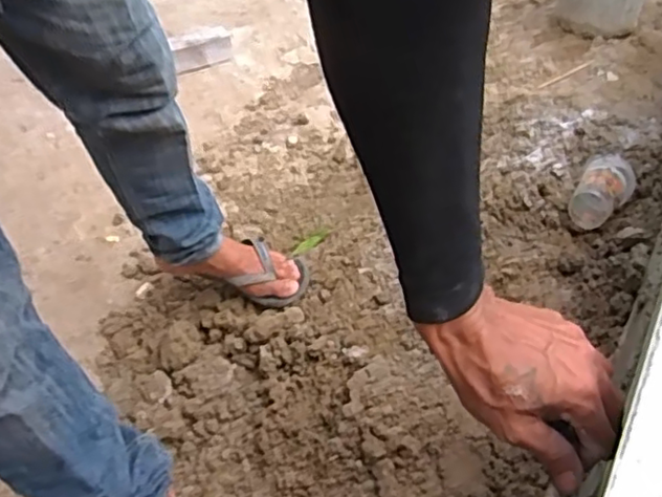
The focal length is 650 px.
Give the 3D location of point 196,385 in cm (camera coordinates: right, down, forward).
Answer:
(-19.5, 20.7, 103.6)

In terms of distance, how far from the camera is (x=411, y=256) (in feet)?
1.210

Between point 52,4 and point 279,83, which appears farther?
point 279,83

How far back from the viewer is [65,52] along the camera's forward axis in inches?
26.04

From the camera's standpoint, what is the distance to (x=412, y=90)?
0.308 metres

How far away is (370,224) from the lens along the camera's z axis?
114.7 cm

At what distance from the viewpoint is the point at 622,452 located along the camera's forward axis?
299mm

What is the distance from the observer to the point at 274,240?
50.29 inches

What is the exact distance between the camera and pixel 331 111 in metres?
1.566

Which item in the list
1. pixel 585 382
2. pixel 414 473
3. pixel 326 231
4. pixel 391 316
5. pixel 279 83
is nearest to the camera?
pixel 585 382

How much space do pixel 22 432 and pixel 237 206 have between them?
30.60 inches

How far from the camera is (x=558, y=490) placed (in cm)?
40.0

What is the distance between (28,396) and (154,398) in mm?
424

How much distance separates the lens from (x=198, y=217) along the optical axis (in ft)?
3.264

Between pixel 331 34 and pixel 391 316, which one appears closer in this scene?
pixel 331 34

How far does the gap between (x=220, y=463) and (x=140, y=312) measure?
1.232 feet

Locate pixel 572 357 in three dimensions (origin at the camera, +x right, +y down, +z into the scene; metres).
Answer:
(0.151, 0.068, 0.382)

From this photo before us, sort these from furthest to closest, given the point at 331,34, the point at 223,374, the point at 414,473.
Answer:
1. the point at 223,374
2. the point at 414,473
3. the point at 331,34

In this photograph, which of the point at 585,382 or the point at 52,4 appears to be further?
the point at 52,4

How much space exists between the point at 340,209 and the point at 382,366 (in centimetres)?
50.4

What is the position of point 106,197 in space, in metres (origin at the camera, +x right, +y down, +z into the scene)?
(-0.425, -0.100, 1.367)

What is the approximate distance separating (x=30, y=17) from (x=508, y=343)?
508 mm

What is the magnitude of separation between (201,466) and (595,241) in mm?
632
